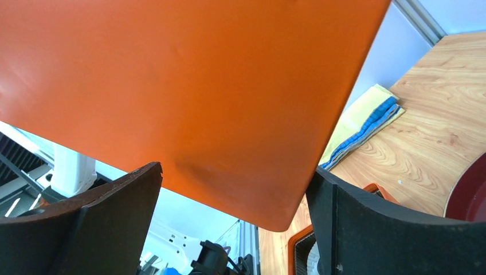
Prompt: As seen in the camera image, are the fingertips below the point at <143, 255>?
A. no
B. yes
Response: A

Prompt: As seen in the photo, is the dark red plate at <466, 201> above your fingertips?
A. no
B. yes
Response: A

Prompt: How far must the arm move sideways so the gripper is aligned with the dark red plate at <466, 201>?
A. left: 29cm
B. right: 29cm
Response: B

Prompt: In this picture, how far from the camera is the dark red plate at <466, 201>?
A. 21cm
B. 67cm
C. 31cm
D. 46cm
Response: C

